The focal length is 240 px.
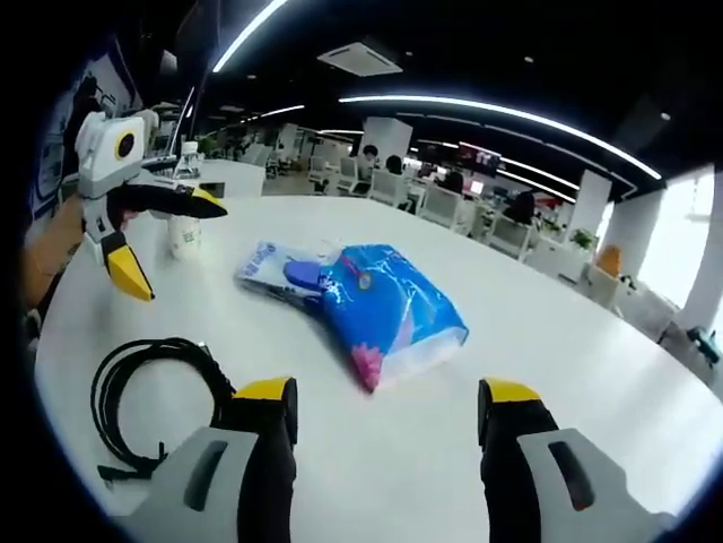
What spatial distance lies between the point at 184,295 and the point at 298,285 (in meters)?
0.15

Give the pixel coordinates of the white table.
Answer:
(588, 373)

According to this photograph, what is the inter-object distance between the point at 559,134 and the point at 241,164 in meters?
5.22

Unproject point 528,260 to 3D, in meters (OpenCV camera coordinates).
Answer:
(1.718, -0.175, 2.520)

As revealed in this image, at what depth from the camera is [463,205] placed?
2.54m

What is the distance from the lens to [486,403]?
0.08m

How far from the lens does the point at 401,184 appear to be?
3081mm

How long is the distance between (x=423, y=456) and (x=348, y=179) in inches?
149.89

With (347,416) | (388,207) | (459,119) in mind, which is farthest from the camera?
(459,119)

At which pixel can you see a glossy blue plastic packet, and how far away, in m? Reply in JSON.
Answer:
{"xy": [390, 306], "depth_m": 0.198}

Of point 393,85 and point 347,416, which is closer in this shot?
point 347,416

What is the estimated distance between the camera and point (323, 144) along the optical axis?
4.96m

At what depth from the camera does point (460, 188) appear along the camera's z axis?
242.8 cm

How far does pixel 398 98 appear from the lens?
12.684 ft

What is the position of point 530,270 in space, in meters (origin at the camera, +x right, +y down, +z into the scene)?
(0.512, -0.015, 0.737)

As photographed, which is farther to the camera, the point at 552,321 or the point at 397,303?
the point at 552,321

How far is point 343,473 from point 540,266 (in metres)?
3.07

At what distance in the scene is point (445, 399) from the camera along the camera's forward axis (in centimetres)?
19.7

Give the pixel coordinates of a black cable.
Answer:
(141, 402)

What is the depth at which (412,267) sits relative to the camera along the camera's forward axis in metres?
0.24

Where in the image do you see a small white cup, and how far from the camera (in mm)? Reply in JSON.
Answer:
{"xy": [184, 235], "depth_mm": 261}
